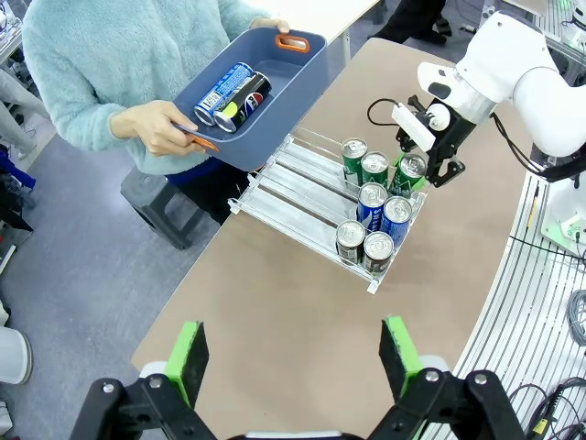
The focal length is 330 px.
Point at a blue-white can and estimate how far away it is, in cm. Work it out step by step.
Location: (373, 192)
Opposite edges: (358, 204), (381, 209)
Size in pixels = √((381 - 358)² + (209 - 204)²) = 24 px
Actual size ≈ 4.3 cm
Depth = focal length · actual size / size in pixels = 330 · 4.3 / 24 = 59.1 cm
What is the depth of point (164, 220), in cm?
152.9
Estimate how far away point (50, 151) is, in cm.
242.8
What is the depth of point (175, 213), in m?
1.865
